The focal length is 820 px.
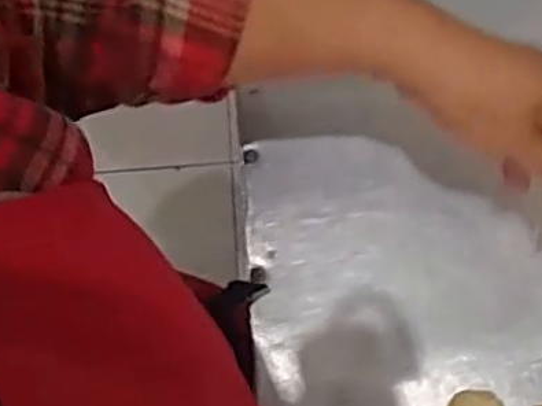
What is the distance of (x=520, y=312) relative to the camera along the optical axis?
519 millimetres

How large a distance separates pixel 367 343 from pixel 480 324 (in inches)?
2.92

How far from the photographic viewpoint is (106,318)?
27.2cm

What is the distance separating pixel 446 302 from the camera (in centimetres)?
52.5

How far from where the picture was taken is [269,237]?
0.550 metres

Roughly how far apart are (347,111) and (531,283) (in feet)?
0.567

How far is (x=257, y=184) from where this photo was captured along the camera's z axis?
56.2 centimetres

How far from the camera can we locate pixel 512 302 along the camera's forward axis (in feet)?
1.706

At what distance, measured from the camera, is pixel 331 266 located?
1.768ft

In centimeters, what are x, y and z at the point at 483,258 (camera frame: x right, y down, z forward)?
(13.8, 3.6, 52.5)

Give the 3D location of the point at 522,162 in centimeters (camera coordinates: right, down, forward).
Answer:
(13.2, -2.1, 42.8)

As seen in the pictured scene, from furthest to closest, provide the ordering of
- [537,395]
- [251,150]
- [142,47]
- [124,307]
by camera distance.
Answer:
[251,150], [537,395], [142,47], [124,307]

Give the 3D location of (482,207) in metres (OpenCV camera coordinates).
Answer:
(0.140, 0.003, 0.538)

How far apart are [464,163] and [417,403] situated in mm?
172

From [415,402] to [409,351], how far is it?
3.2cm

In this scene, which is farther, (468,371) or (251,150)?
(251,150)

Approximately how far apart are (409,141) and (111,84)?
0.242 m

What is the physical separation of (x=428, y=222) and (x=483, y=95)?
0.148 m

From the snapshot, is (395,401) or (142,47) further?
(395,401)

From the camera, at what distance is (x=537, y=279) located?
52.3 centimetres

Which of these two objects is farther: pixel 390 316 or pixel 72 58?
pixel 390 316

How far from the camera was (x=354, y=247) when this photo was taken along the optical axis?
541 millimetres

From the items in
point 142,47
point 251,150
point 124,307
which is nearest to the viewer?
point 124,307
